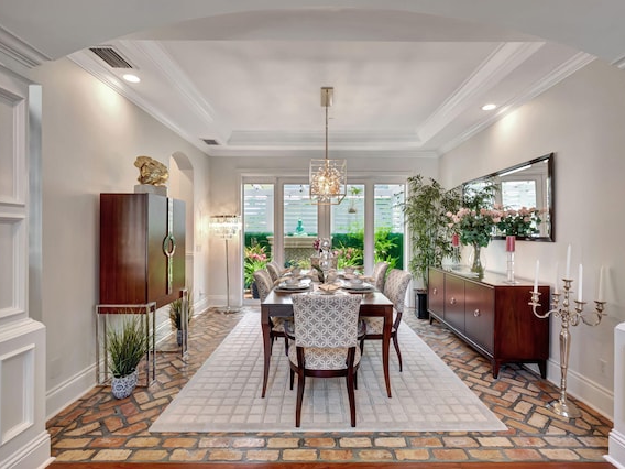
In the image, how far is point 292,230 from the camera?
5.96 meters

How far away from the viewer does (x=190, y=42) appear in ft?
8.87

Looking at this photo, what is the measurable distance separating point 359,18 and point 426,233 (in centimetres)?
373

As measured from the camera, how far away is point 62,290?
2537 mm

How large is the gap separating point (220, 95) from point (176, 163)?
65.7 inches

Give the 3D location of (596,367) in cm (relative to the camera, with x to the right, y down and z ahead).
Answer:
(215, 100, 240)

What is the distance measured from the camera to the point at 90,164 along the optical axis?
284cm

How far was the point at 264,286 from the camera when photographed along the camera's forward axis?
130 inches

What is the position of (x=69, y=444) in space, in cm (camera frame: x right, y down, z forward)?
(-152, 131, 207)

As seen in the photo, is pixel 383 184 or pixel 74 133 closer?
pixel 74 133

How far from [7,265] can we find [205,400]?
5.33ft

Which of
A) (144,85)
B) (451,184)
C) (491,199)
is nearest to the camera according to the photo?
(144,85)

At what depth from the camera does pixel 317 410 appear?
2.41 m

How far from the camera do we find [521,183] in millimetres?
3287

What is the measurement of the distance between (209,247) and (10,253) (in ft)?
13.6

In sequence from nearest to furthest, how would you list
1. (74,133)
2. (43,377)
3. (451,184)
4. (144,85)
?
(43,377) < (74,133) < (144,85) < (451,184)

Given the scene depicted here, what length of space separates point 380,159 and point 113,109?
405 cm

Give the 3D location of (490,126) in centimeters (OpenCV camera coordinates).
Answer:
(221, -135, 397)

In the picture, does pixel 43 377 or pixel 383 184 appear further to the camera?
pixel 383 184

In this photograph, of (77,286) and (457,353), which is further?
(457,353)

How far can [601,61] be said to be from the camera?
238 cm

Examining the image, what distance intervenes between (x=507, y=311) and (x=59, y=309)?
12.1ft

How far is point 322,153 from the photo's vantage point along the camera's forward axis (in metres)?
5.66
